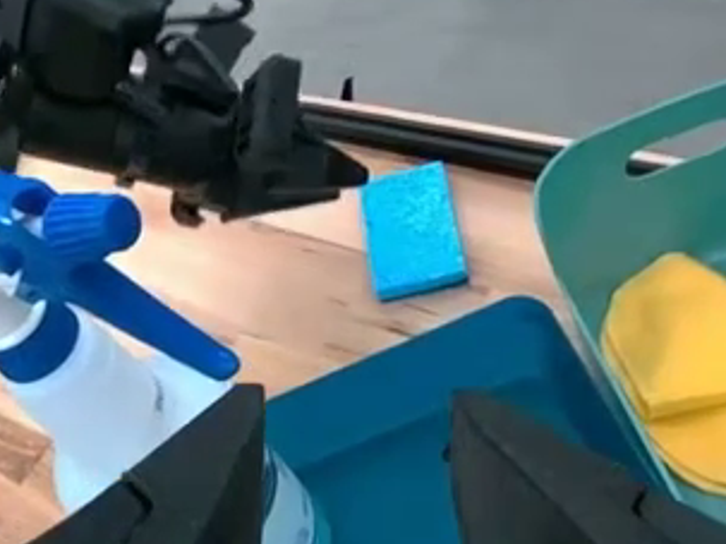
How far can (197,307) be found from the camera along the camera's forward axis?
1.906 ft

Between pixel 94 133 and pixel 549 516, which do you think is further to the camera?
pixel 94 133

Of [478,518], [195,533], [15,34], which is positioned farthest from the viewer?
[15,34]

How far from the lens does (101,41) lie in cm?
37.7

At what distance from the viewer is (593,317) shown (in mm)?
466

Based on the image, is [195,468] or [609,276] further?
[609,276]

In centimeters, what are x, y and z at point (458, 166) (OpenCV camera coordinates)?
(7.0, -7.9, 60.0)

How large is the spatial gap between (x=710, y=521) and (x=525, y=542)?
0.058ft

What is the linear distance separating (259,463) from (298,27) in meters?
2.394

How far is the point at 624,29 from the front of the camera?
6.461 ft

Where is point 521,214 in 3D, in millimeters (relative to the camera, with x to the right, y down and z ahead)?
(108, -40, 559)

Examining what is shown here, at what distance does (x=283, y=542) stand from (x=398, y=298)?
0.208 m

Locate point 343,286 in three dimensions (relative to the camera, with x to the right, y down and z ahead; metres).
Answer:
(-0.015, 0.010, 0.560)

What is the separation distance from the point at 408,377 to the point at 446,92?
5.382 feet

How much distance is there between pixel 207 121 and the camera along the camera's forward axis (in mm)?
442

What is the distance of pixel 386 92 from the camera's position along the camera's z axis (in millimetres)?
2059

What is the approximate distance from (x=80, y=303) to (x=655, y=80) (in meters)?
1.830

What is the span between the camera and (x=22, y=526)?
0.501m

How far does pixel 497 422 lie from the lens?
0.297ft

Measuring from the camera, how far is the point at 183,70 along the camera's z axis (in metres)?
0.441

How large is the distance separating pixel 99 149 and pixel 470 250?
0.854 ft

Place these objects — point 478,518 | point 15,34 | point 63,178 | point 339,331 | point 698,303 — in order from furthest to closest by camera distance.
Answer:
point 63,178 → point 339,331 → point 698,303 → point 15,34 → point 478,518

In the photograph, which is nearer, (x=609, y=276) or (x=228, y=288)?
(x=609, y=276)
